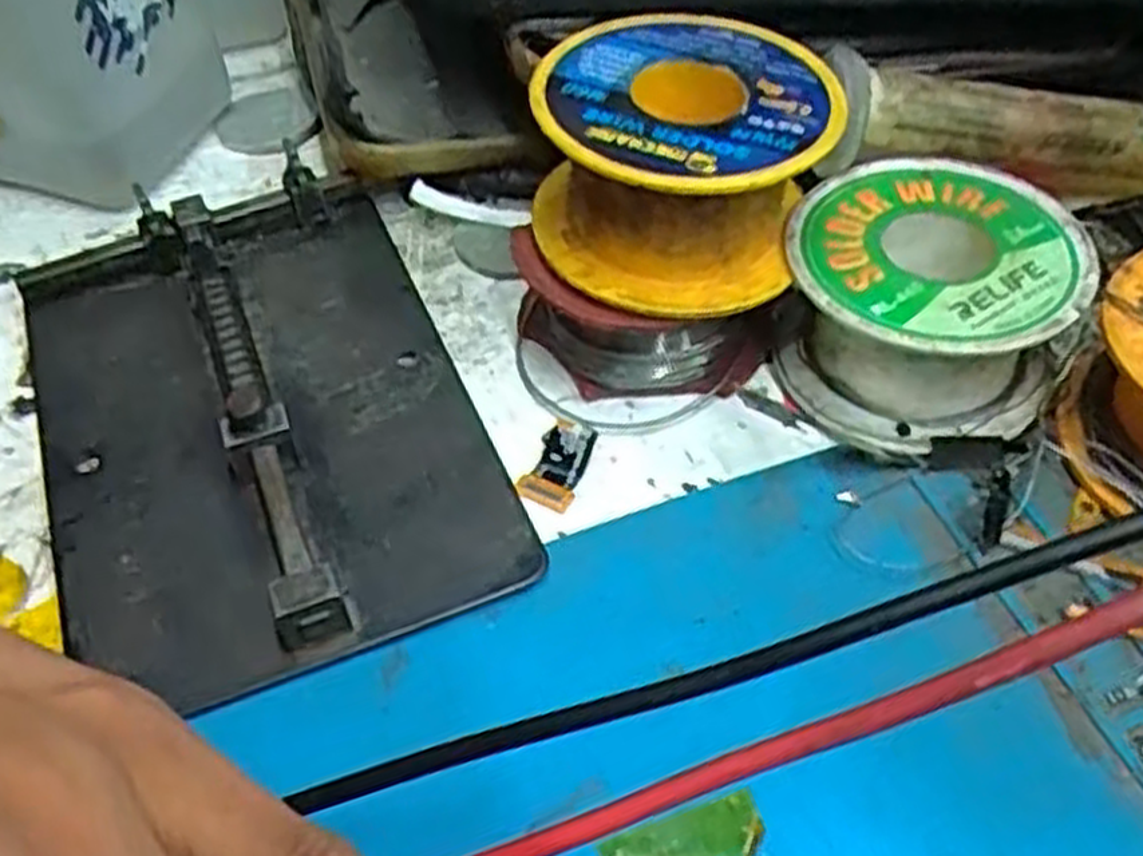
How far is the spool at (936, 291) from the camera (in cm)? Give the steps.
Edge pixels: (787, 263), (1099, 263)
True size ≈ 5.9 cm
Size in the image = 1099 - 787 = 312 px
Focal length ≈ 1050 px
Depth = focal length · true size / size in the image = 1050 · 5.9 / 312 = 19.9 cm
